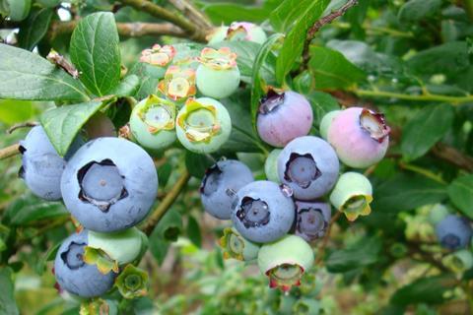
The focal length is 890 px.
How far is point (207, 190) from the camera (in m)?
0.18
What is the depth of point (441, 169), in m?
0.28
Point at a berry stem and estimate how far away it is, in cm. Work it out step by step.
Location: (166, 203)
Endpoints: (145, 232), (188, 172)
Apparent size = sqrt((188 - 145)^2 + (232 - 172)^2) = 74 px
Actual size ≈ 1.7 cm
Distance from the camera = focal length * actual size / apparent size = 890 * 1.7 / 74 = 20.4 cm
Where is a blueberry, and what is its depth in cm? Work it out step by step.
Location: (109, 184)
Endpoints: (69, 211), (150, 157)
Apparent size = sqrt((150 - 69)^2 + (211 - 157)^2) = 97 px
Actual size ≈ 1.7 cm
Distance from the camera = focal length * actual size / apparent size = 890 * 1.7 / 97 = 15.6 cm
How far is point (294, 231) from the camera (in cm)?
17.5
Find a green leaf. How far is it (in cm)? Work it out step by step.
Location: (258, 77)
Endpoints: (253, 129), (272, 34)
Apparent size = sqrt((272 - 253)^2 + (129 - 34)^2) = 97 px
Actual size ≈ 1.9 cm
Distance from the camera = focal length * actual size / apparent size = 890 * 1.9 / 97 = 17.4 cm
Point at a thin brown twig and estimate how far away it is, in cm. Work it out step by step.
Location: (123, 29)
Endpoints: (50, 28), (184, 31)
Apparent size = sqrt((184 - 50)^2 + (31 - 28)^2) = 134 px
Actual size ≈ 3.4 cm
Distance from the camera = focal length * actual size / apparent size = 890 * 3.4 / 134 = 22.6 cm
